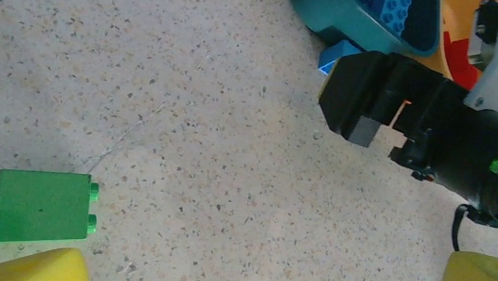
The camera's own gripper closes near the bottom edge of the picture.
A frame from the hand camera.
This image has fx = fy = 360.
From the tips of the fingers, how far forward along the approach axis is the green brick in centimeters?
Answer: 6.1 centimeters
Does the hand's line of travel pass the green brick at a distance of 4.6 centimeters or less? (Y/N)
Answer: N
